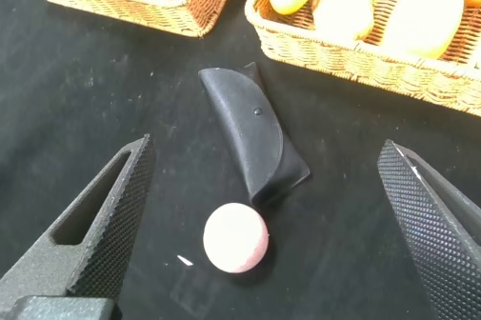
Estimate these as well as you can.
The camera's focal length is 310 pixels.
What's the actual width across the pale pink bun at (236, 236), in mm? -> about 65 millimeters
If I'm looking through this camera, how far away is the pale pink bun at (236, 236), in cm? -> about 30.2 centimeters
